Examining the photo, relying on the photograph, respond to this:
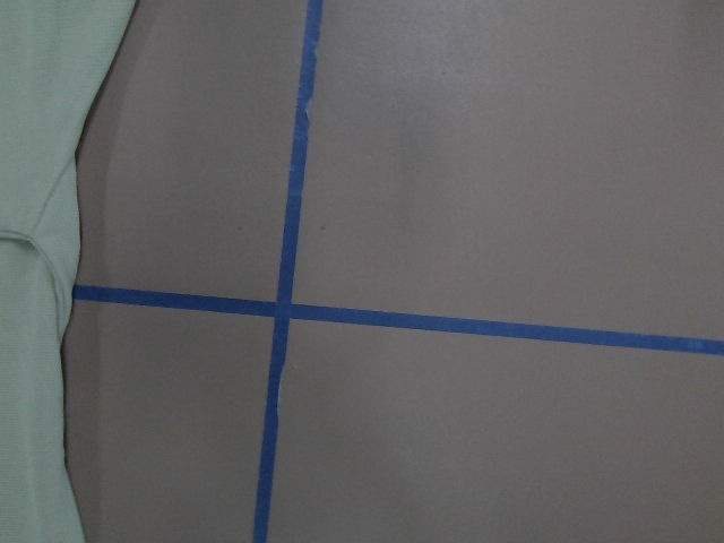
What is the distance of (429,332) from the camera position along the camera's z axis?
1.159 feet

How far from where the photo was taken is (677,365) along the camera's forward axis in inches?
14.17

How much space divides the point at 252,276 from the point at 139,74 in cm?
15.3

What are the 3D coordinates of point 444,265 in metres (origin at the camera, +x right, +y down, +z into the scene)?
(0.054, -0.003, 0.353)

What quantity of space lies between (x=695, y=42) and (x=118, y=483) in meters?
0.491

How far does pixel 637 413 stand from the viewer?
1.180 ft

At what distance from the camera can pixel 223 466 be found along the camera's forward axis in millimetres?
350

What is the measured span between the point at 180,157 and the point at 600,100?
0.933 feet

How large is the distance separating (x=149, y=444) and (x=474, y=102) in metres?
0.315

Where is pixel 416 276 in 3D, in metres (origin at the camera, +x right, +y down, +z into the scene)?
(0.036, 0.005, 0.352)

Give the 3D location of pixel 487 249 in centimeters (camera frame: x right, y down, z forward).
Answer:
(8.4, -1.4, 35.4)

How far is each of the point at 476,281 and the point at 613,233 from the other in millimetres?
99

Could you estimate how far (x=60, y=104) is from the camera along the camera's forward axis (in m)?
0.339

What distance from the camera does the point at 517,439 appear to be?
1.171ft

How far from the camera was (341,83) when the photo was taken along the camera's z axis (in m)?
0.348

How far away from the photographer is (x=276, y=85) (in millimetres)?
347

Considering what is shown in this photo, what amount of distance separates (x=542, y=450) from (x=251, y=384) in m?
0.203

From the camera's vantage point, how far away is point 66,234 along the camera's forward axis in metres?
0.330
